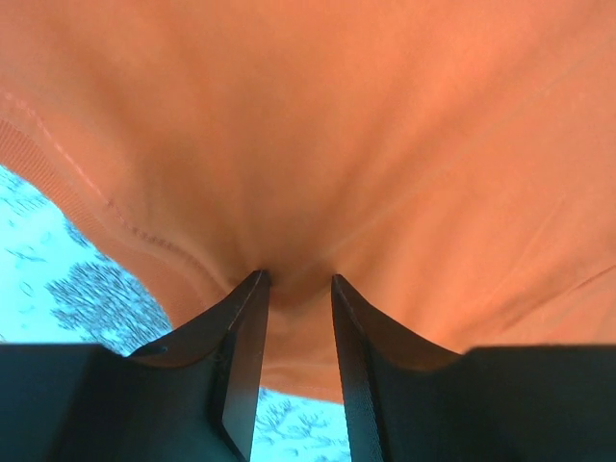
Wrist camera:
[INFO] camera range to pixel (438,218) (cm): 14
[INFO] farther of the fabric at (337,125) and pixel (57,308): pixel (57,308)
[INFO] depth reading for pixel (443,293) (cm): 16
[INFO] spatial distance the fabric at (337,125) to pixel (492,228) (cm): 8
[INFO] depth of pixel (492,228) (cm): 15
[INFO] pixel (270,321) depth (cm): 16
[INFO] sensor-to-pixel (305,325) distance (cm): 17
[INFO] distance camera to pixel (520,149) (cm): 13
